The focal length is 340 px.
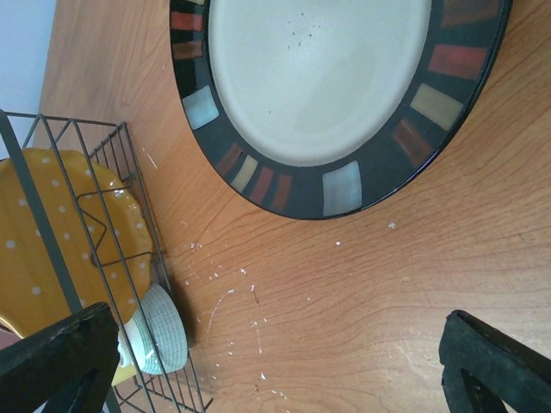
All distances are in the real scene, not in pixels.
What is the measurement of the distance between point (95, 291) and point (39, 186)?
11.6cm

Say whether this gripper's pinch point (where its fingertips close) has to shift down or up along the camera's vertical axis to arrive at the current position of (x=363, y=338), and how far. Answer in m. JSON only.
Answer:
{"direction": "down", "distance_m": 0.062}

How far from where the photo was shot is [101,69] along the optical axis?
40.6 cm

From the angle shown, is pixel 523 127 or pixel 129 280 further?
pixel 129 280

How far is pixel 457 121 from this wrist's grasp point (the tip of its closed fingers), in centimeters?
10.9

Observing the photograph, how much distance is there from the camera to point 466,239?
0.576 ft

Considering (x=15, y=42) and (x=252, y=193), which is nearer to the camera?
(x=252, y=193)

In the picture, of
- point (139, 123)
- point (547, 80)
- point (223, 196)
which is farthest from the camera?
point (139, 123)

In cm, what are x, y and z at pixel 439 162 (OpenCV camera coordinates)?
(8.6, -2.2, 17.5)

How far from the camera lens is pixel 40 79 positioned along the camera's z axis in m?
0.559

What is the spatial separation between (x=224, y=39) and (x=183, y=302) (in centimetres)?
30.0

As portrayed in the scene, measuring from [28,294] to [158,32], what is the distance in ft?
0.853

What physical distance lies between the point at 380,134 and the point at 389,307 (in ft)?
0.369

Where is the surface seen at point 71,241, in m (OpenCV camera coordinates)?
(-0.205, 0.037, 0.335)

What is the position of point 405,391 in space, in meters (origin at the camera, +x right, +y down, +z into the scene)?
(0.087, 0.125, 0.224)

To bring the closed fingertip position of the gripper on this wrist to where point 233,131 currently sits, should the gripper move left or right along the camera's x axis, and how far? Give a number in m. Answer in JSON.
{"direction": "left", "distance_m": 0.032}

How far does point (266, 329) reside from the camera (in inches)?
12.20

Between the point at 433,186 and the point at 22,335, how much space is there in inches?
12.70

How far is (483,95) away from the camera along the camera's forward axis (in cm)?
15.5

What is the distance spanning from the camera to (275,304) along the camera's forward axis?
11.51 inches

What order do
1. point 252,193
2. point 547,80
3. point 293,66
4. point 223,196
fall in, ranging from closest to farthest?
point 547,80 → point 293,66 → point 252,193 → point 223,196

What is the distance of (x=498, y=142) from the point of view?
0.156m

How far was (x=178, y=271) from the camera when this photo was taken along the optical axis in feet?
1.304

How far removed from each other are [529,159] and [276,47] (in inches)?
6.05

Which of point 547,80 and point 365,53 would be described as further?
point 365,53

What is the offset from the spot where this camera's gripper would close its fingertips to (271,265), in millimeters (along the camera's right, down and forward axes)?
(-5, 18, 188)

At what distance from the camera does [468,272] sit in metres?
0.178
